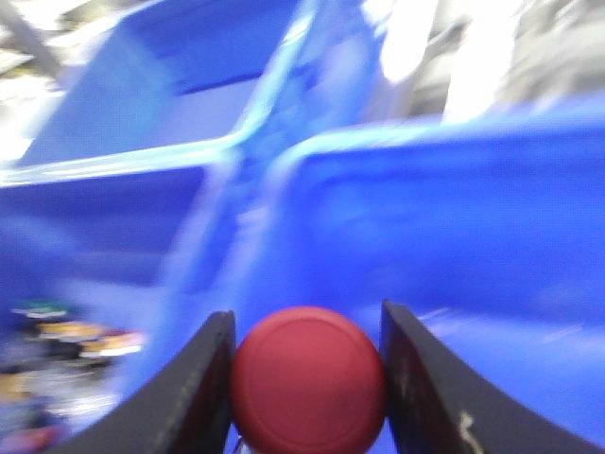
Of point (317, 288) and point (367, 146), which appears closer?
point (367, 146)

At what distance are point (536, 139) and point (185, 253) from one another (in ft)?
0.736

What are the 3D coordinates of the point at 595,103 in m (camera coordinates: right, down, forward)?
(0.148, -0.056, 0.235)

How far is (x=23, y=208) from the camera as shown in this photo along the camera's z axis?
0.582 metres

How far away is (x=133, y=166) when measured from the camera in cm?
41.6

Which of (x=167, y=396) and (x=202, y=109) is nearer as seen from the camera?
(x=167, y=396)

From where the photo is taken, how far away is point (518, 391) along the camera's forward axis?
0.322 meters

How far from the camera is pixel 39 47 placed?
1.140m

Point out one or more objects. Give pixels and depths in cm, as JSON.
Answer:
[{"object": "red button", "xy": [308, 378], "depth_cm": 9.9}]

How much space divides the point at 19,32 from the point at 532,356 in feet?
4.096

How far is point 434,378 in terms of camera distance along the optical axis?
80mm

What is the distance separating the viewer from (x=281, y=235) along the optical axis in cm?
31.4

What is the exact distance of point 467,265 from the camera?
37.9cm

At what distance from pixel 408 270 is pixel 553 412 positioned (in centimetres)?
14.9

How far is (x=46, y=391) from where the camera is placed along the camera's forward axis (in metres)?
0.502

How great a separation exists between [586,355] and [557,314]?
0.033m

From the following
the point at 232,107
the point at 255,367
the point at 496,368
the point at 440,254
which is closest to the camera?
the point at 255,367

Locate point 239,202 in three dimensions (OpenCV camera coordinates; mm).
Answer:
(-47, -11, 368)
